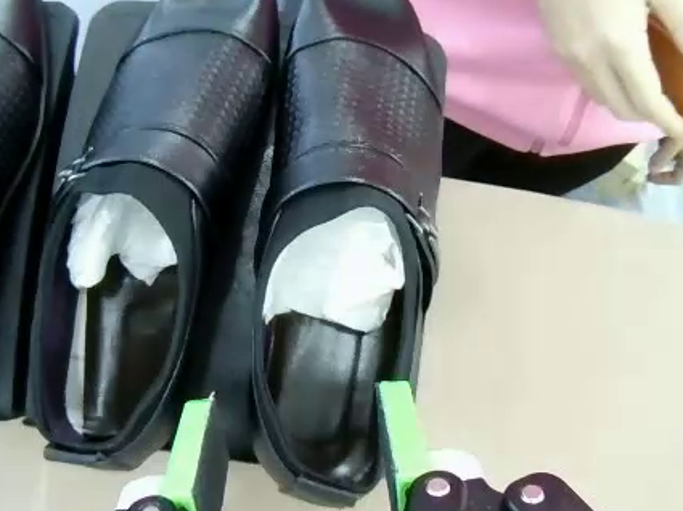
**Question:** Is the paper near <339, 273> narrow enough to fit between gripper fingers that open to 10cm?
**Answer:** yes

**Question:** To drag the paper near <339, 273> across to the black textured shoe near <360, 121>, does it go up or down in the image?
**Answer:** up

